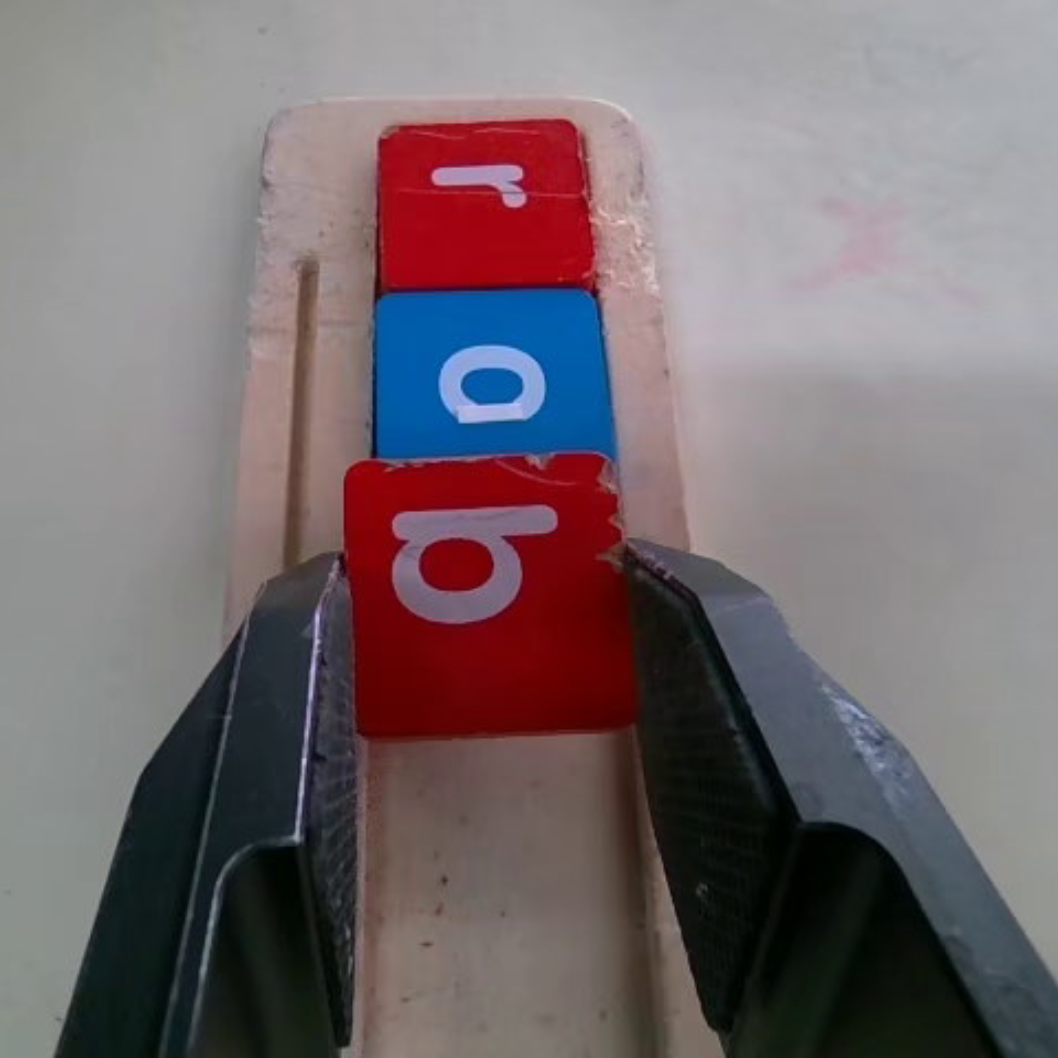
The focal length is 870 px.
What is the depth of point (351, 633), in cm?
9.6
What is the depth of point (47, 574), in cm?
12.0
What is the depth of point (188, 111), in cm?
15.3
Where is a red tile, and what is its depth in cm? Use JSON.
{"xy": [492, 629], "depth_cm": 9.5}
